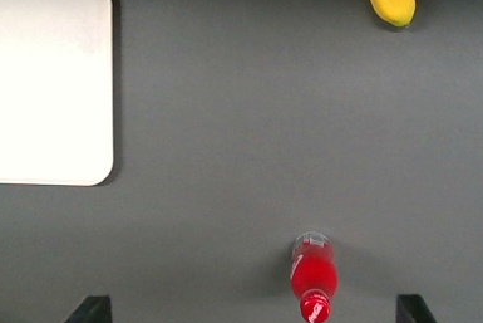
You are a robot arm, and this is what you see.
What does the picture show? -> A grey surface with a red bottle, part of a yellow fruit-like object and a white board with rounded corners, with dark gripper tips at the bottom edge.
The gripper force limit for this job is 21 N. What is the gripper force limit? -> 21 N
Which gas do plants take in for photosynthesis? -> Carbon dioxide
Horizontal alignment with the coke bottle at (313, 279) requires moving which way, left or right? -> Right
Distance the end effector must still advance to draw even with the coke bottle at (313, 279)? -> Roughly 32.7 centimeters
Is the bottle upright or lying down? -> Lying down
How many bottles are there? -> There is one bottle.
